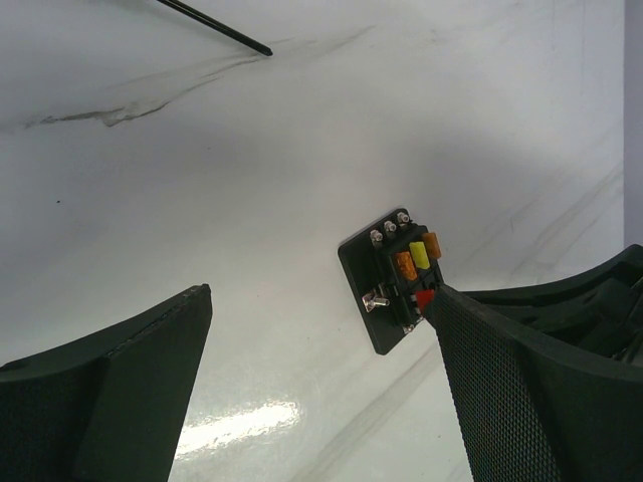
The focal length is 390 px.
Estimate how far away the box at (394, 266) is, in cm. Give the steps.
True size ~ 7.6 cm
Edge pixels: (377, 220), (417, 324)
Apparent size = sqrt((417 - 377)**2 + (324 - 220)**2) = 111 px
Depth = focal length * true size / apparent size = 390 * 7.6 / 111 = 26.7 cm
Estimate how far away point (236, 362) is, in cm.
21.3
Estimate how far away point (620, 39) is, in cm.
60.3
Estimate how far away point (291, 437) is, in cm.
23.4
